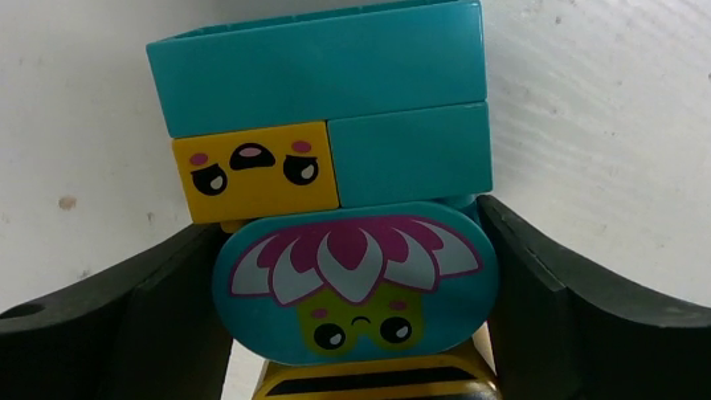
Judging by the photo, is the small yellow face brick seen at (268, 171) more to the left or more to the right than the cyan block seen at (424, 154)?
Answer:
left
Is the cyan block seen at (424, 154) narrow enough to grasp if the fingers open to 4.4 cm?
Answer:
yep
Do you think the small yellow face brick seen at (268, 171) is too wide for the gripper fingers if they open to 3 cm?
Answer:
nope
